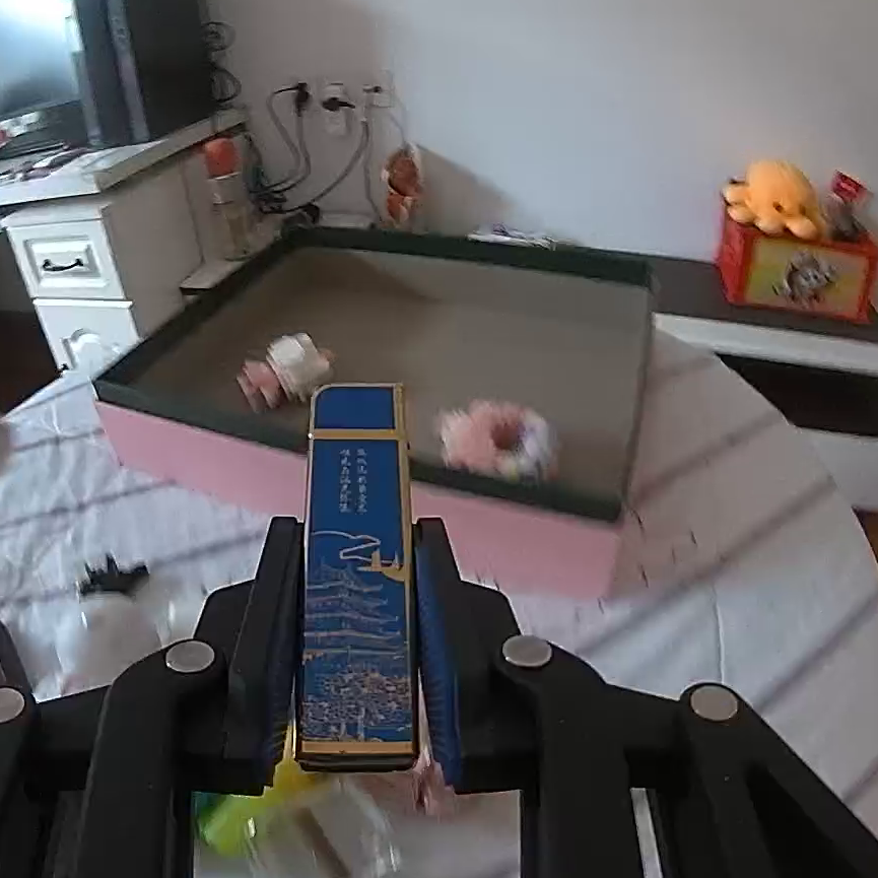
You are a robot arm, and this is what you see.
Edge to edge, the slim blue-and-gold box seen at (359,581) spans 1.9 centimeters.
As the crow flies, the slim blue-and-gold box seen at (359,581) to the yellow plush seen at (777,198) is 117.7 centimeters.
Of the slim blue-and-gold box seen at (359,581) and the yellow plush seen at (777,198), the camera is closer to the slim blue-and-gold box.
